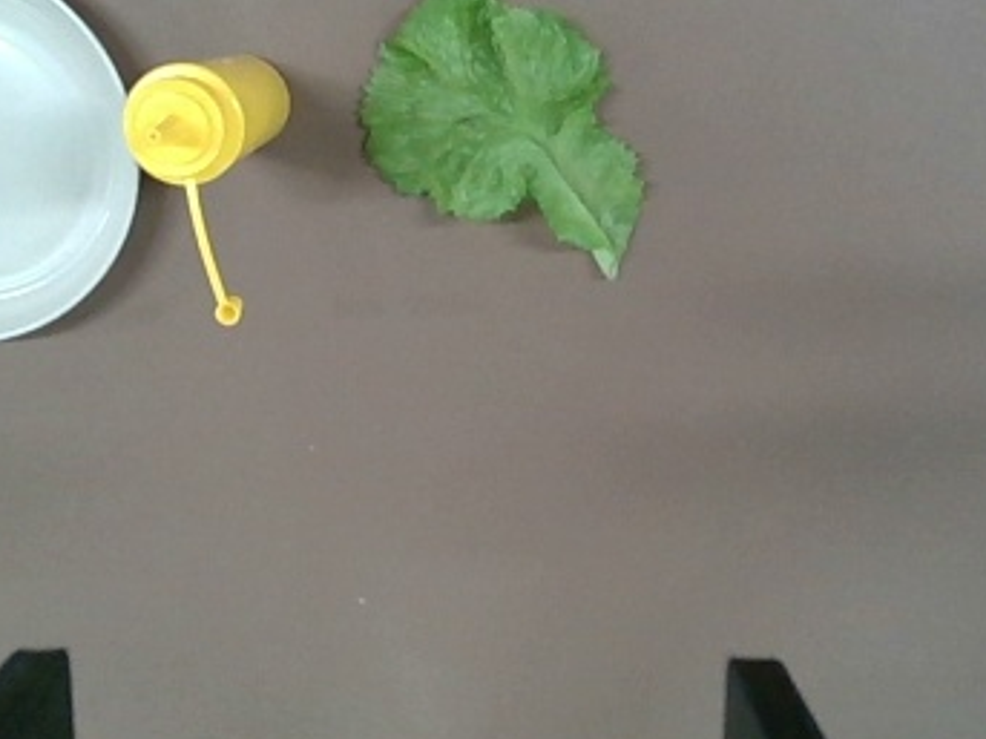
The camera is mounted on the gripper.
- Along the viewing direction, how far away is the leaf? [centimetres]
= 56.1
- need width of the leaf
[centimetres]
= 14.2
